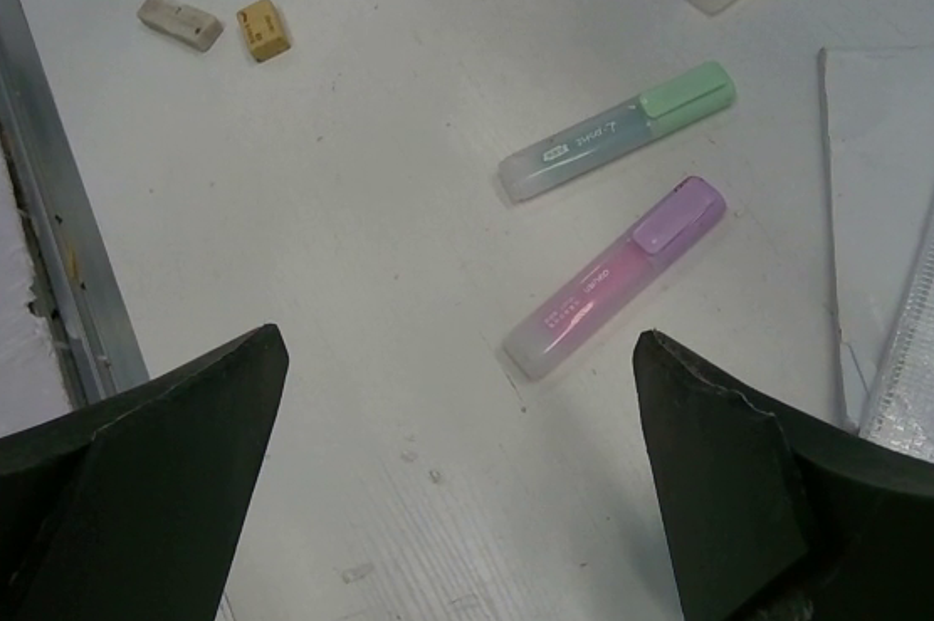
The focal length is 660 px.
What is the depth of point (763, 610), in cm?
8.3
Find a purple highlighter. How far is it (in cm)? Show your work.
Pixel: (546, 338)
Endpoints: (517, 364), (715, 190)
Span in the image = √((715 - 517)² + (364 - 190)²) = 264 px
Physical span ≈ 11.6 cm
Depth = focal length × physical span / span in the image = 660 × 11.6 / 264 = 29.0 cm
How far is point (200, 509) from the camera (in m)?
0.109
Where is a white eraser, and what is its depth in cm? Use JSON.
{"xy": [162, 12], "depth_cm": 40.0}
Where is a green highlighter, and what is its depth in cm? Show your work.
Pixel: (704, 91)
Endpoints: (503, 185), (729, 78)
Span in the image = √((729 - 503)² + (185 - 78)²) = 250 px
Physical span ≈ 11.7 cm
Depth = focal length × physical span / span in the image = 660 × 11.7 / 250 = 30.9 cm
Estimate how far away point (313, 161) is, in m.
0.354
